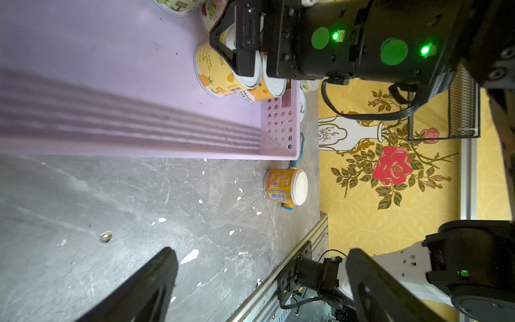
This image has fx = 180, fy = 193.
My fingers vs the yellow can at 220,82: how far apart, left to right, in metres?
0.050 metres left, roughly.
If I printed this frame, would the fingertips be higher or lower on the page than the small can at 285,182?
In the frame, the fingertips appear lower than the small can at 285,182.
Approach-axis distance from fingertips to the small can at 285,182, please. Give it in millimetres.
229 millimetres forward.
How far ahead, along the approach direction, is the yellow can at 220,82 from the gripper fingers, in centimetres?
The yellow can at 220,82 is 19.6 centimetres ahead.
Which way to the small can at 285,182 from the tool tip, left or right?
That's right.
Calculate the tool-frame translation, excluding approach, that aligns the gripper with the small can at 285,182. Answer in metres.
Move the gripper 0.053 metres right and 0.114 metres down.
